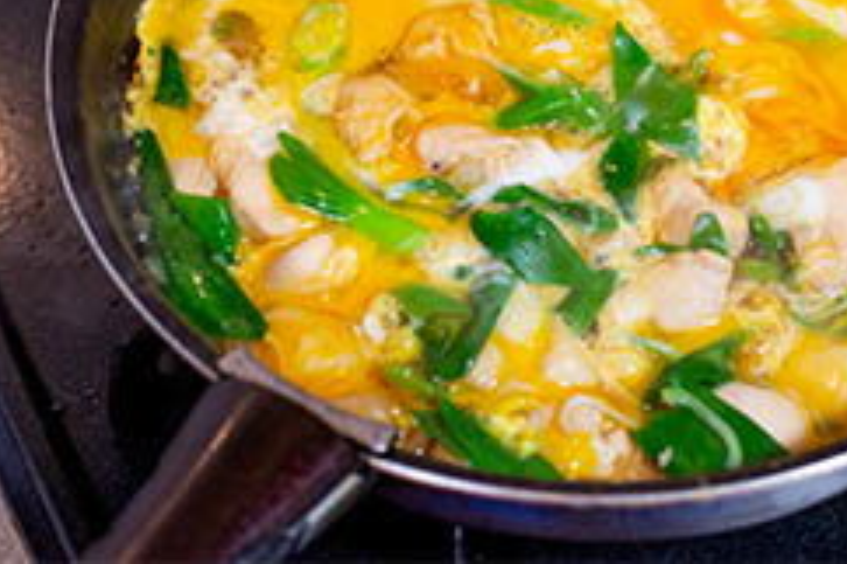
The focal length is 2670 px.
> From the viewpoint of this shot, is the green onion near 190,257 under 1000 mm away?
yes
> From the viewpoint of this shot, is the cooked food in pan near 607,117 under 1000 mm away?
yes
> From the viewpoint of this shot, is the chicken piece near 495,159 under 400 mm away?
no
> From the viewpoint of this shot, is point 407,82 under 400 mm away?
no
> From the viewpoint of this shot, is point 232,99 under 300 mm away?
no
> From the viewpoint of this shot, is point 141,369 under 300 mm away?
no
